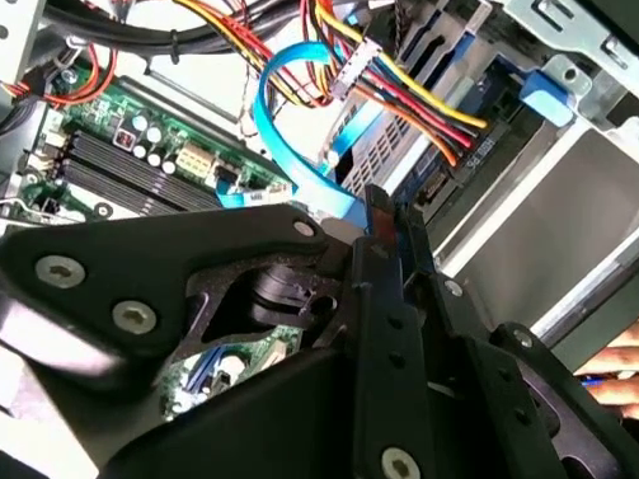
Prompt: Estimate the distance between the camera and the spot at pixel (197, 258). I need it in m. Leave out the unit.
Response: 0.09

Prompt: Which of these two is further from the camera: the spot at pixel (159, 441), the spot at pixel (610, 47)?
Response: spot at pixel (610, 47)

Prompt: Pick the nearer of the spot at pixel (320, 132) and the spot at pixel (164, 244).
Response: spot at pixel (164, 244)

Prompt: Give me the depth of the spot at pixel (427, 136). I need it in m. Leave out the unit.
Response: 0.17

